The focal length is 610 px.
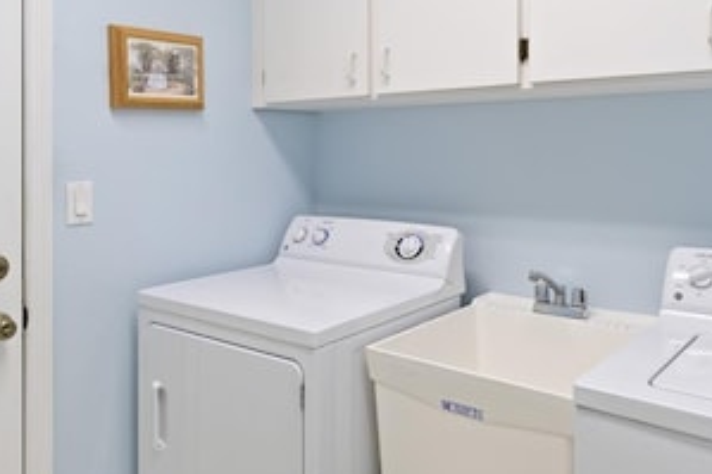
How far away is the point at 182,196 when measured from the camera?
2094 mm

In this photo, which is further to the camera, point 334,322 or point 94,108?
point 94,108

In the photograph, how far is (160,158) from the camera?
6.62ft

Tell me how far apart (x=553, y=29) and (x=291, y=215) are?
1331 millimetres

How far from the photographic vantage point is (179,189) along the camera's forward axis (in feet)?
6.84

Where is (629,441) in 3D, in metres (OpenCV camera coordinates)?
(0.45, 0.33, 1.02)

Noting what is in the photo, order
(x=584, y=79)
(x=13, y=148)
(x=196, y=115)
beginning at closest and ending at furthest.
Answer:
1. (x=584, y=79)
2. (x=13, y=148)
3. (x=196, y=115)

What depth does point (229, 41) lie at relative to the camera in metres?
2.16

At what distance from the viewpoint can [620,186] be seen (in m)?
1.74

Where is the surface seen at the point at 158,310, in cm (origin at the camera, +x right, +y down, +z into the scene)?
(-57, 20, 188)

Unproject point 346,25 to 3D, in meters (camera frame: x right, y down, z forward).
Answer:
(-0.02, -0.69, 1.91)

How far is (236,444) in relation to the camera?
1.67 metres

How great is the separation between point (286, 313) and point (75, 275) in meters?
0.68

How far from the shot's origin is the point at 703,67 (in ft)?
4.09

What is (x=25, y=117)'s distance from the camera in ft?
5.59

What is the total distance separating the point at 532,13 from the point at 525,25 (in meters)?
0.04

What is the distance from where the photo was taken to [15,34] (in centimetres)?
166

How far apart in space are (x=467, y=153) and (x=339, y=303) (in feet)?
2.37

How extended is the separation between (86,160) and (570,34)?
4.60ft

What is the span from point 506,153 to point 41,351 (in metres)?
1.48

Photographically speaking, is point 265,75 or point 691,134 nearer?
point 691,134

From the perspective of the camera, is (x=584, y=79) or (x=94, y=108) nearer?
(x=584, y=79)

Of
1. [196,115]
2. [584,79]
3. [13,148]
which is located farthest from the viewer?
[196,115]
